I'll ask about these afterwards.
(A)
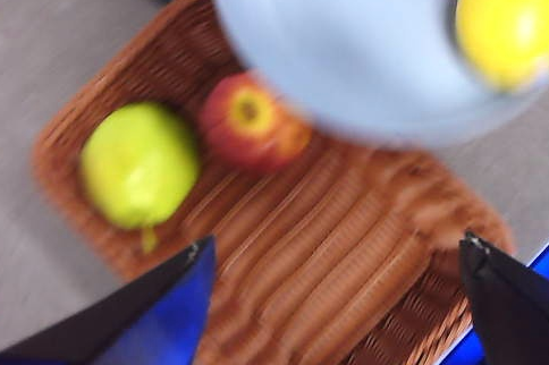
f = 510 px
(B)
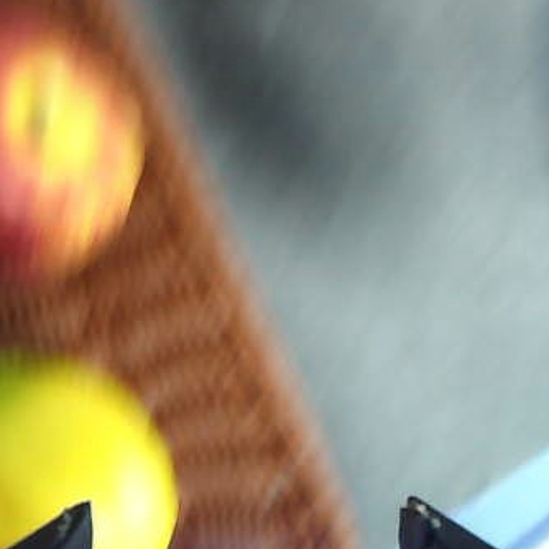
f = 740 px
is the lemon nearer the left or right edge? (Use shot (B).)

Left

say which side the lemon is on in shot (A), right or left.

Right

